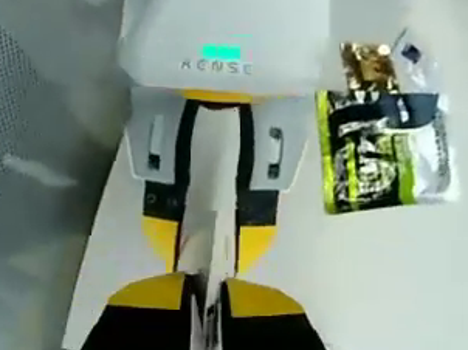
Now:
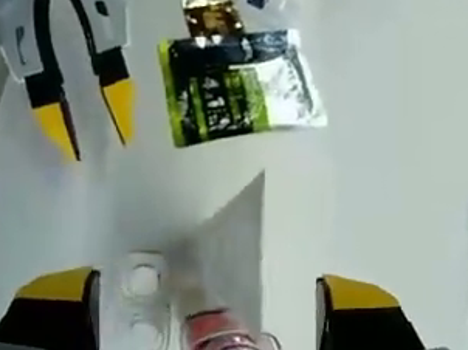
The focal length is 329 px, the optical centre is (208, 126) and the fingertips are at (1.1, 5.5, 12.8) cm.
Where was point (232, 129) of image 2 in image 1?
[379, 199]
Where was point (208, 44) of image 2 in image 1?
[366, 100]
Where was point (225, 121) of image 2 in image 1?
[375, 189]
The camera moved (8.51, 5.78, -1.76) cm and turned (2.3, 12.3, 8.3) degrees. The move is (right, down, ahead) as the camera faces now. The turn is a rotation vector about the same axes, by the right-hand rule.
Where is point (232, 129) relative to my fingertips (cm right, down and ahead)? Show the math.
Same point in image 1: (379, 199)
Lens distortion: too large to triangulate
Depth by eye ≈ 31.4 cm
Right of the camera = (x - centre x) × depth / focal length = (232 - 208) × 31.4 / 329 = 2.3 cm
Down from the camera = (y - centre y) × depth / focal length = (129 - 126) × 31.4 / 329 = 0.3 cm
From the fingertips = (right, down, depth) - fingertips = (2.3, 0.3, 31.4) - (1.1, 5.5, 12.8) = (1.2, -5.2, 18.6) cm
If I closed now, would that point be between the fingertips? no
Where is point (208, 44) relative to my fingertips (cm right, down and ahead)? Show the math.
Same point in image 1: (366, 100)
Lens distortion: too large to triangulate
Depth by eye ≈ 34.5 cm
Right of the camera ≈ 0.0 cm
Down from the camera ≈ -8.9 cm
From the fingertips = (right, down, depth) - fingertips = (0.0, -8.9, 34.5) - (1.1, 5.5, 12.8) = (-1.1, -14.4, 21.7) cm
If I closed now, would that point be between the fingertips? no
